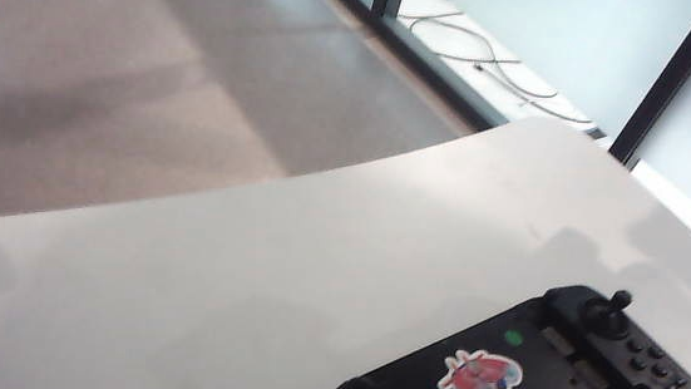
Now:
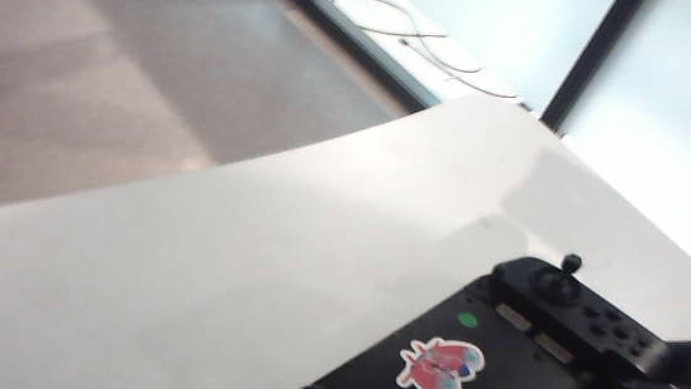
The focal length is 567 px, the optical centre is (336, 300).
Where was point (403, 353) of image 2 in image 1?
[447, 360]
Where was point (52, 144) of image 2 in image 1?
[145, 162]
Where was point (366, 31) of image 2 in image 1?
[442, 58]
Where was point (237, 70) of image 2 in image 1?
[316, 95]
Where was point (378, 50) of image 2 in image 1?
[452, 75]
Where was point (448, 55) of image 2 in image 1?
[522, 80]
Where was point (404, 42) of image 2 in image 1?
[479, 67]
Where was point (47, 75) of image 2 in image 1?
[144, 99]
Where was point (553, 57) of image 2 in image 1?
[629, 85]
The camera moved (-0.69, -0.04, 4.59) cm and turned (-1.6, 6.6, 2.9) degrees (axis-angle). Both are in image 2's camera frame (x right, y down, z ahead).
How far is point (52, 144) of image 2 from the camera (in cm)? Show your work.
Match in image 1: (145, 162)
Lens distortion: small
With the camera's turn undone = (145, 162) rotated by (1.6, -6.6, -2.9) degrees = (60, 150)
Shift in x = 60 - 52 = 8 px, too small to triangulate
Depth: about 127.1 cm
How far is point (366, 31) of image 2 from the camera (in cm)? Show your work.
Match in image 1: (442, 58)
Lens distortion: small
With the camera's turn undone = (442, 58) rotated by (1.6, -6.6, -2.9) degrees = (364, 39)
Shift in y = 39 - 31 = 8 px, too small to triangulate
Depth: about 191.1 cm
